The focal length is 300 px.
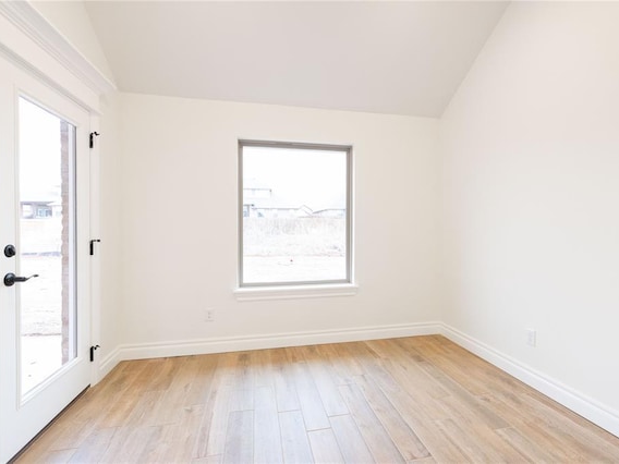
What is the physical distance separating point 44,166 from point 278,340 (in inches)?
88.6

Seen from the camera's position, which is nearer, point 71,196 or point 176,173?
point 71,196

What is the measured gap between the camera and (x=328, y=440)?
169cm

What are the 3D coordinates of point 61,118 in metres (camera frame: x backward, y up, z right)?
(-2.00, 0.72, -1.57)

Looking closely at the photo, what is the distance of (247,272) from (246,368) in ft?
3.06

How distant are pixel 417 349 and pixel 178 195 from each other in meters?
2.71

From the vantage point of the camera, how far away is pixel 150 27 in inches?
92.9

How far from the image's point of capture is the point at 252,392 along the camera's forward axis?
2206 mm

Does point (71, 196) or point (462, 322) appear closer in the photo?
point (71, 196)

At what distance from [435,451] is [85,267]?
255cm

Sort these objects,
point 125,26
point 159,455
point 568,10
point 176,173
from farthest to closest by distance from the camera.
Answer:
point 176,173, point 125,26, point 568,10, point 159,455

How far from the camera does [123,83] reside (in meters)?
2.67

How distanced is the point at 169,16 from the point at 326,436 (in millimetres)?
3050

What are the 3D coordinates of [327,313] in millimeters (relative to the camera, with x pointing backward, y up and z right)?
(-3123, -837, 192)

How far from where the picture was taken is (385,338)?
322cm

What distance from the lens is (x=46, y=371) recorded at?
190cm

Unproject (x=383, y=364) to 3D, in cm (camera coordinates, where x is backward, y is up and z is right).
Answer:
(-262, -115, 65)

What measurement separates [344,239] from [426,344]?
1.36 m

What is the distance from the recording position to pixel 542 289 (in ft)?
7.10

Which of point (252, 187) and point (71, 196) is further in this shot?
point (252, 187)

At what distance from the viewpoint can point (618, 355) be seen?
5.58ft

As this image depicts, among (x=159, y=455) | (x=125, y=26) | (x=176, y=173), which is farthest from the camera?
(x=176, y=173)

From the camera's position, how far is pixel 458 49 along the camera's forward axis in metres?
2.68
